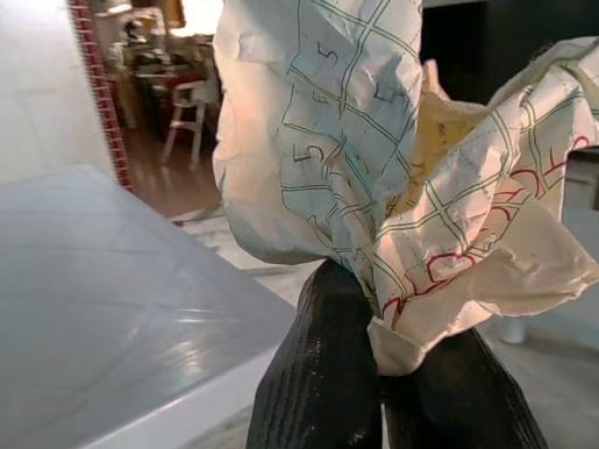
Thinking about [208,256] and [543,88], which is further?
[208,256]

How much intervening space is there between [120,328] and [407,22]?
38.2 cm

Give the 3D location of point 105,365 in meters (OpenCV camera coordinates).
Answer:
(-0.146, 0.107, 0.360)

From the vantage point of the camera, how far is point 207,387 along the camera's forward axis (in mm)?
314

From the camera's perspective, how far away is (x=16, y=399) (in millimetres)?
337

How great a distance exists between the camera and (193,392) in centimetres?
31.3

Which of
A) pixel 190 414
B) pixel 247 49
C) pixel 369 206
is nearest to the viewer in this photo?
pixel 369 206

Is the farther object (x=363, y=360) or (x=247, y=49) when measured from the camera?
(x=247, y=49)

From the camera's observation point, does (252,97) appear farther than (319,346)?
Yes

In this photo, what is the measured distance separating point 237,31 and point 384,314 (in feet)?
0.310

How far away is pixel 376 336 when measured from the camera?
0.061 m

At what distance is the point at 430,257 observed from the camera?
65mm

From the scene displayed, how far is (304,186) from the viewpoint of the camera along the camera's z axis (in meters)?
0.116

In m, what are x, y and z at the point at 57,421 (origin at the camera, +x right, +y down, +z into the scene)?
(-0.156, 0.128, 0.309)

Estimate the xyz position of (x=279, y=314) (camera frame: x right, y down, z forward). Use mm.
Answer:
(-16, 75, 389)

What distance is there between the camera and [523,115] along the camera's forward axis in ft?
0.236

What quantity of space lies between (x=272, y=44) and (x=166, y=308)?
34.5cm

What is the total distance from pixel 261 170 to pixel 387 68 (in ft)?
0.156

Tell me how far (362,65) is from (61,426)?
0.310 metres

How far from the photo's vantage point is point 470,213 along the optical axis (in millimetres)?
65

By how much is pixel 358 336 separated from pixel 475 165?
2.8 cm

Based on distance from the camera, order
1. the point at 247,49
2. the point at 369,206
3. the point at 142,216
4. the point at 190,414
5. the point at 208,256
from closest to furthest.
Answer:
1. the point at 369,206
2. the point at 247,49
3. the point at 190,414
4. the point at 208,256
5. the point at 142,216

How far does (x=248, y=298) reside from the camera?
1.382 ft
